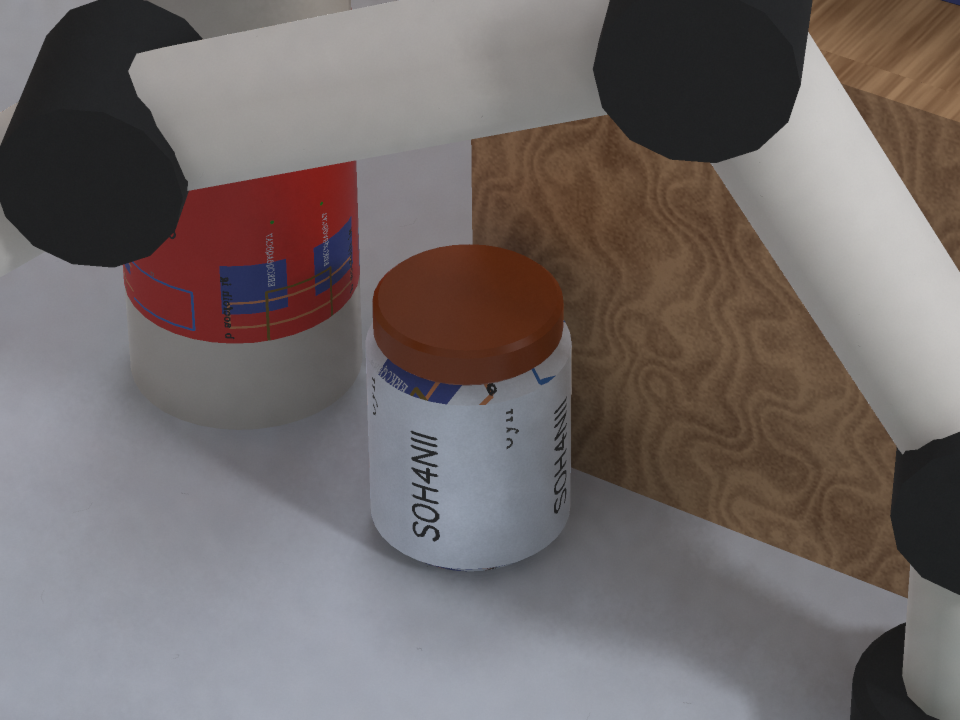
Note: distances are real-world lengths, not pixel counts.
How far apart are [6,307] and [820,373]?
1.142ft

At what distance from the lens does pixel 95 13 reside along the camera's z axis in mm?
1287

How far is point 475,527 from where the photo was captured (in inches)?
55.71

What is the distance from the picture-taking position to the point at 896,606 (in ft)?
4.65

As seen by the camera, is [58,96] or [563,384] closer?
[58,96]

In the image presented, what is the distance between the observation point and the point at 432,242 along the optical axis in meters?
1.60

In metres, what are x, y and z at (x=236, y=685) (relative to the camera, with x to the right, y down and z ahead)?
(-0.083, 0.112, 1.387)

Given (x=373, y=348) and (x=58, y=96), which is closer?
(x=58, y=96)

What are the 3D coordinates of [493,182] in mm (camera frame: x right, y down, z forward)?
(5, -63, 1427)

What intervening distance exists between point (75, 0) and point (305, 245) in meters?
0.32

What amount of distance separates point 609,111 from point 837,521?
11.29 inches

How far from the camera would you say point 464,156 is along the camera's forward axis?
64.70 inches

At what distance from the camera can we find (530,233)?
1.43 m

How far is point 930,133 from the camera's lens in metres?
1.30

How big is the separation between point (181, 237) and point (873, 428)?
0.26 meters

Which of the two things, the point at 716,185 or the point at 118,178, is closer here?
the point at 118,178

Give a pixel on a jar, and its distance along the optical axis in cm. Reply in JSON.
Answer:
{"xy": [469, 407], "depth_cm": 138.3}

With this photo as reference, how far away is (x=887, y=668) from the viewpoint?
133.9 centimetres
